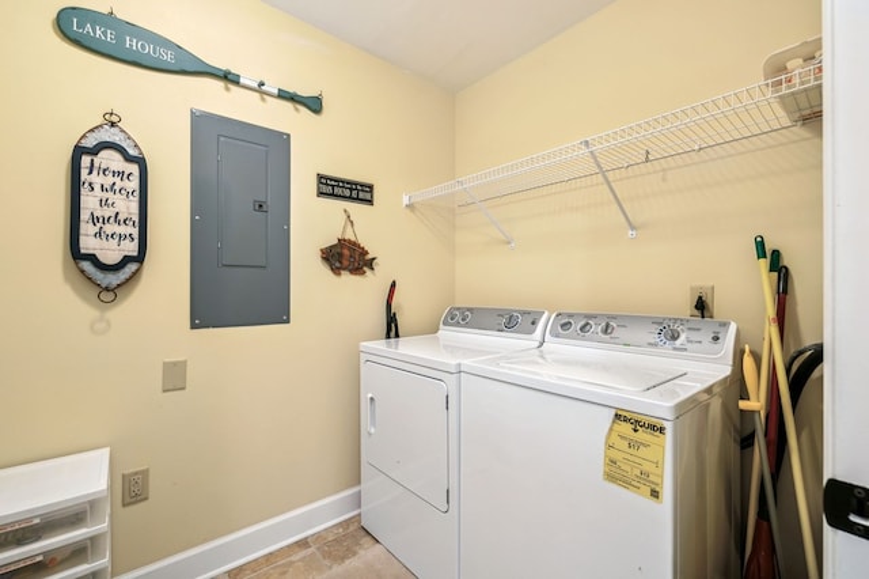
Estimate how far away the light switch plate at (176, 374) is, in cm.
153.6
